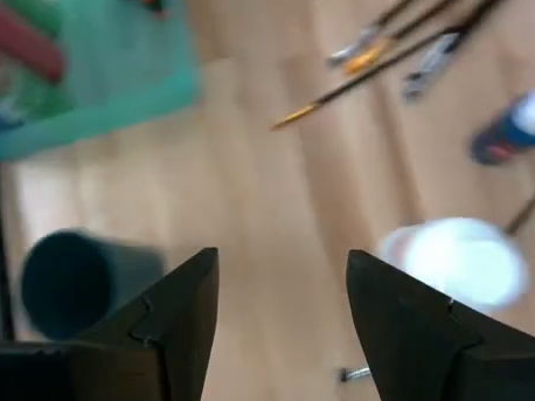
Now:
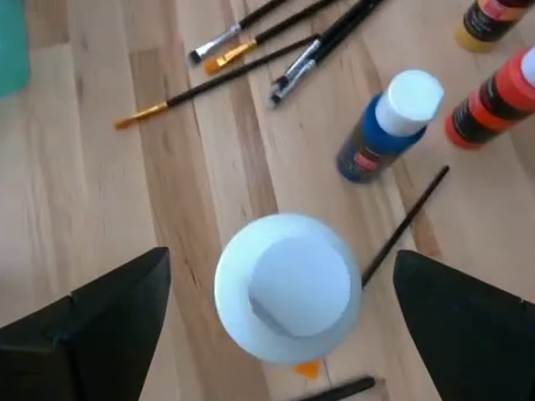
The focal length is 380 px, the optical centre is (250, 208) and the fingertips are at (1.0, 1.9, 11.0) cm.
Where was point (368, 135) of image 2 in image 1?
[506, 132]
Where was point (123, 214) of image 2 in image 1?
[283, 200]
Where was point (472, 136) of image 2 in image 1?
out of view
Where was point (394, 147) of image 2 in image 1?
[531, 142]
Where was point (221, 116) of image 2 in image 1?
[360, 112]
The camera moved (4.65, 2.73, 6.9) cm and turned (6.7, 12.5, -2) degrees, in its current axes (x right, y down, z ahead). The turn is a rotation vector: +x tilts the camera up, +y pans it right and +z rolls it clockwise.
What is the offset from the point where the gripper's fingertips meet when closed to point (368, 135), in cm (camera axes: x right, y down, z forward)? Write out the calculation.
In image 1: (506, 132)
Lens distortion: small
Corrected for the turn = (506, 132) rotated by (-6.7, -12.5, 2) degrees = (398, 190)
Disparity in y = 190 - 135 = 55 px
Pixels from centre = 190 - 208 = -18 px
Depth = (focal length * move down - pixels from centre * move ahead) / disparity = (380 * 2.73 - (-18) * 6.9) / 55 = (1037.4 - (-124.2)) / 55 = 1161.6 / 55 = 21.1 cm
Right of the camera = (x - centre x) * depth / focal length = (368 - 250) * 21.1 / 380 = 6.6 cm
Down from the camera = (y - centre y) * depth / focal length = (135 - 208) * 21.1 / 380 = -4.1 cm
Offset = (right, down, depth) - fingertips = (6.6, -4.1, 21.1) - (1.0, 1.9, 11.0) = (5.6, -6.0, 10.1) cm
Is that point where the fingertips would close? no
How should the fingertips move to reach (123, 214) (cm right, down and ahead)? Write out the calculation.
In image 1: (283, 200)
Lens distortion: small
Corrected for the turn = (283, 200) rotated by (-6.7, -12.5, 2) degrees = (199, 244)
Disparity in x = 199 - 123 = 76 px
Pixels from centre = 199 - 250 = -51 px
Depth = (focal length * move right - pixels from centre * move ahead) / disparity = (380 * 4.65 - (-51) * 6.9) / 76 = (1767 - (-351.9)) / 76 = 2118.9 / 76 = 27.9 cm
Right of the camera = (x - centre x) * depth / focal length = (123 - 250) * 27.9 / 380 = -9.3 cm
Down from the camera = (y - centre y) * depth / focal length = (214 - 208) * 27.9 / 380 = 0.4 cm
Offset = (right, down, depth) - fingertips = (-9.3, 0.4, 27.9) - (1.0, 1.9, 11.0) = (-10.3, -1.5, 16.9) cm
Is that point where the fingertips would close? no
